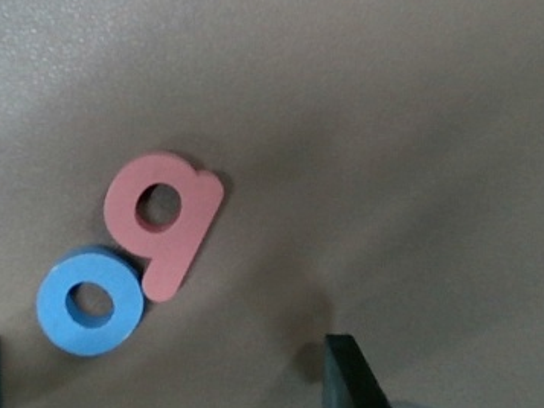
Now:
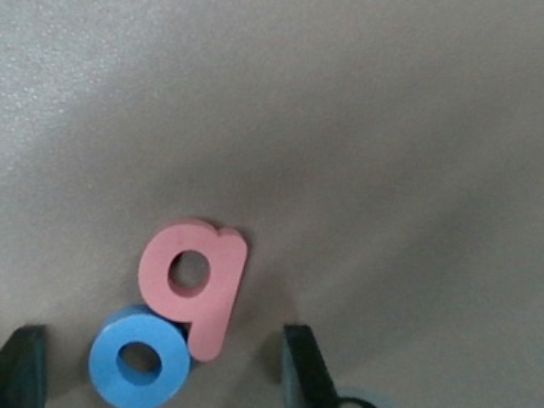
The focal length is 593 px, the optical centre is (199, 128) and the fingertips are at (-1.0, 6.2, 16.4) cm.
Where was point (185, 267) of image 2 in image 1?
[155, 201]
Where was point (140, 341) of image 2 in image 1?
[90, 281]
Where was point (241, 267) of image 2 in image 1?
[215, 208]
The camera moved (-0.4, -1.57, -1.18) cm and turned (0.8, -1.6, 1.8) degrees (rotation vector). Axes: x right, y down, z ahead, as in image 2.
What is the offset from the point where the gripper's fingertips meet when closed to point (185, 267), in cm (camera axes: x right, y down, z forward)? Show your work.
In image 1: (155, 201)
Lens distortion: small
With the camera's turn undone = (155, 201) rotated by (-0.8, 1.6, -1.8) degrees = (174, 210)
Shift in y = 210 - 267 = -57 px
Pixels from centre = 210 - 128 = 82 px
Depth = (focal length * move down - pixels from centre * move ahead) / shift = (593 * (-1.57) - 82 * (-1.18)) / (-57) = (-931.01 - (-96.76)) / (-57) = -834.25 / (-57) = 14.6 cm
Right of the camera = (x - centre x) * depth / focal length = (185 - 199) * 14.6 / 593 = -0.3 cm
Down from the camera = (y - centre y) * depth / focal length = (267 - 128) * 14.6 / 593 = 3.4 cm
From the fingertips = (right, down, depth) - fingertips = (-0.3, 3.4, 14.6) - (-1.0, 6.2, 16.4) = (0.7, -2.8, -1.8) cm
Between the fingers? no
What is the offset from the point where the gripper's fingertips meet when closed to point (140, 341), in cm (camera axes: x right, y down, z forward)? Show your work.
In image 1: (90, 281)
Lens distortion: small
With the camera's turn undone = (90, 281) rotated by (-0.8, 1.6, -1.8) degrees = (112, 292)
Shift in y = 292 - 341 = -49 px
Pixels from centre = 292 - 128 = 164 px
Depth = (focal length * move down - pixels from centre * move ahead) / shift = (593 * (-1.57) - 164 * (-1.18)) / (-49) = (-931.01 - (-193.52)) / (-49) = -737.49 / (-49) = 15.1 cm
Right of the camera = (x - centre x) * depth / focal length = (140 - 199) * 15.1 / 593 = -1.5 cm
Down from the camera = (y - centre y) * depth / focal length = (341 - 128) * 15.1 / 593 = 5.4 cm
From the fingertips = (right, down, depth) - fingertips = (-1.5, 5.4, 15.1) - (-1.0, 6.2, 16.4) = (-0.5, -0.8, -1.3) cm
Between the fingers? yes
